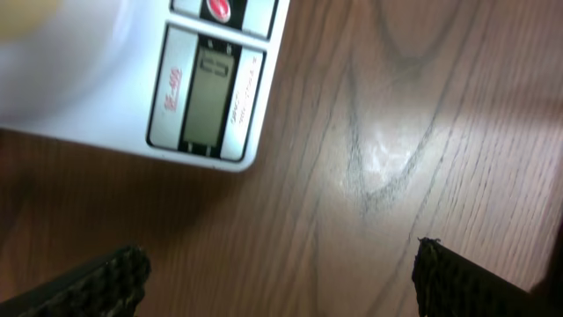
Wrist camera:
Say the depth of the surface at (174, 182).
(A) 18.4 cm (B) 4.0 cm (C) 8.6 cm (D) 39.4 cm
A
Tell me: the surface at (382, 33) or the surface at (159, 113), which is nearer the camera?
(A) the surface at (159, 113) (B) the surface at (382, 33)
A
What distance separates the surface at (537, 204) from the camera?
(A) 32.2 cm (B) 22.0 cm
B
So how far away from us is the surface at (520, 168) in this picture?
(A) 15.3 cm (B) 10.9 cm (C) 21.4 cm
C
